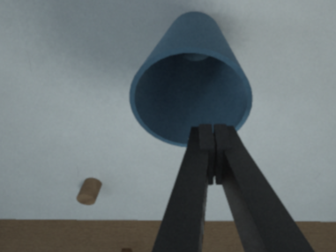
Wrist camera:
please estimate depth for the cylinder at pixel (89, 191)
1. 9.9 in 2. 14.2 in 3. 6.9 in 4. 20.4 in
2
From this vantage point, how far off is the cup at pixel (189, 82)?
1. 5.2 in 2. 3.4 in 3. 8.0 in 4. 12.4 in
3
Camera-to-spot at pixel (230, 39) range?
1. 4.3 in 2. 8.4 in 3. 16.4 in
2
What is the distance between the camera and the spot at pixel (218, 67)?
1. 7.8 in 2. 4.2 in
1
